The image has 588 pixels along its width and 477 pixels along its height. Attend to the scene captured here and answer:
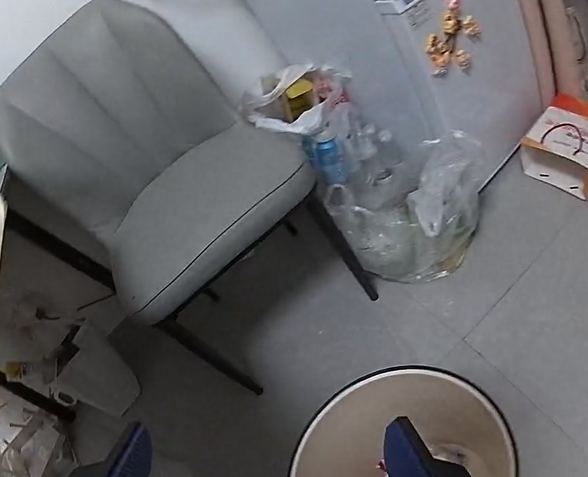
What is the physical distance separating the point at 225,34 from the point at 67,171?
57.7 cm

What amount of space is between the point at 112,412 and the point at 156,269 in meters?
0.710

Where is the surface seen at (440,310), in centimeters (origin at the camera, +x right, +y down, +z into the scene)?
(33.3, 15.4, 90.8)

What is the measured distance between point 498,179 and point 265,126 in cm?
63.5

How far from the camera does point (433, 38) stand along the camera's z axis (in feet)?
2.472

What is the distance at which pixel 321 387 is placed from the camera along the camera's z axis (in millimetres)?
929

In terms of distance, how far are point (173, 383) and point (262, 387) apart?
0.315m

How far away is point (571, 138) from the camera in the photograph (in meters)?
0.889

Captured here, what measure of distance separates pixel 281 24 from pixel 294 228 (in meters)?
0.610

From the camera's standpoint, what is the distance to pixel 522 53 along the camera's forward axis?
90.8 cm

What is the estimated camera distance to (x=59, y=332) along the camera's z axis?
3.751 feet

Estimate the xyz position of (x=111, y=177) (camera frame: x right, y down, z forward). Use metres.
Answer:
(-0.431, -0.160, 0.942)

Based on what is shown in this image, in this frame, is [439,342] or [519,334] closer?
[519,334]

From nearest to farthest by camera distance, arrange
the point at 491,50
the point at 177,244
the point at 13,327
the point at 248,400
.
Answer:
the point at 177,244, the point at 491,50, the point at 248,400, the point at 13,327

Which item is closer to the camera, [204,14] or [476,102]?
[476,102]

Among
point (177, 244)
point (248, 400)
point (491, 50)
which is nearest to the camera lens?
point (177, 244)

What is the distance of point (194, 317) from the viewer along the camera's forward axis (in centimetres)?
126.1

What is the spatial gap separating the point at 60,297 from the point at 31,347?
188 millimetres

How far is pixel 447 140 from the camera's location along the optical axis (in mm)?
785

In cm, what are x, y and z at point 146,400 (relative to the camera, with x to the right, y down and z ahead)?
(-44.9, 48.1, 115.8)

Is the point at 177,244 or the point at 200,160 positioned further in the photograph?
the point at 200,160

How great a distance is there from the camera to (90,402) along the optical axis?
3.644ft

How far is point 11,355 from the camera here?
109.1cm
